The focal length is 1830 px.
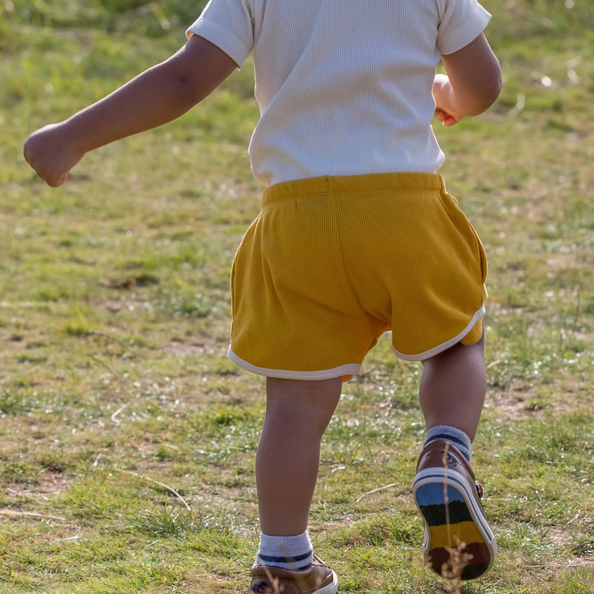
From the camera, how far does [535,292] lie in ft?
25.8

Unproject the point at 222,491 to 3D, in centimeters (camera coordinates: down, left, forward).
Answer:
(53, 20, 503)

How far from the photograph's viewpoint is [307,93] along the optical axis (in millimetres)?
3725

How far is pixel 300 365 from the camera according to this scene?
3711 millimetres

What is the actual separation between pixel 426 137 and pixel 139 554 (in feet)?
3.99

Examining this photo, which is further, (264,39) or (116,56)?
(116,56)

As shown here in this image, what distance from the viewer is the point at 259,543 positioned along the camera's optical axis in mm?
3902

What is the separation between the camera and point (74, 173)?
38.7 feet

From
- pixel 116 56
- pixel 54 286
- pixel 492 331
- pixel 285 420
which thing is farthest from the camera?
pixel 116 56

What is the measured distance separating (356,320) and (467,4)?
0.71 meters

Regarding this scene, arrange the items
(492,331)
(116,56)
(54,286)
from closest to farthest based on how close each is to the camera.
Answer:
1. (492,331)
2. (54,286)
3. (116,56)

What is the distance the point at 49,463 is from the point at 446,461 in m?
2.18

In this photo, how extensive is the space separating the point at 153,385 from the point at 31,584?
2445 mm

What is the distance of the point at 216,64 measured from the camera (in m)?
3.71

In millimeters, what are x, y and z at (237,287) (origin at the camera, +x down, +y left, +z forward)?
(-21, 131, 4039)

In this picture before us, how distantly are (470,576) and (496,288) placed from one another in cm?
458

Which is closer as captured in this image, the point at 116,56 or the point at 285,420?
the point at 285,420

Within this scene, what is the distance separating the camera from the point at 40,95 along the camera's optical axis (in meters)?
14.1

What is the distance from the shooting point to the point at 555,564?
159 inches

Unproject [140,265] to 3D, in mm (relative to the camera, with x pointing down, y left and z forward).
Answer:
(-153, 772, 9000)

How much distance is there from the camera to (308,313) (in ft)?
12.3

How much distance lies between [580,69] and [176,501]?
1135cm

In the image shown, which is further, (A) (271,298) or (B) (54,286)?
(B) (54,286)
